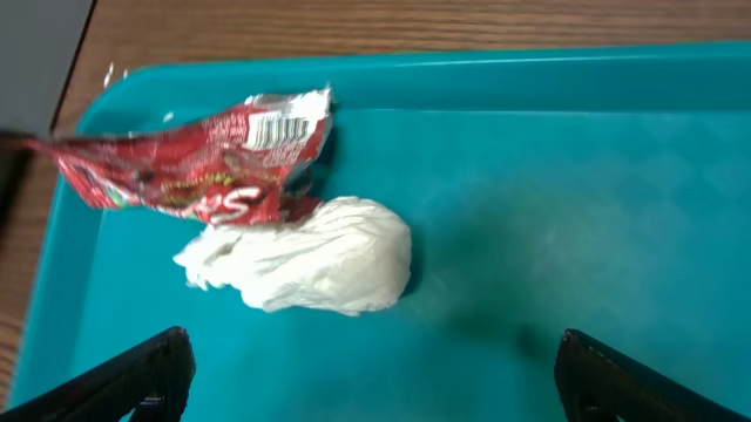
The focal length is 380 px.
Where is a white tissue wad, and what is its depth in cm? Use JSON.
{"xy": [322, 263], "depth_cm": 11.3}
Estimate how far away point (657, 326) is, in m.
0.120
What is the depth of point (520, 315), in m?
0.131
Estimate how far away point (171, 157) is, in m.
0.159
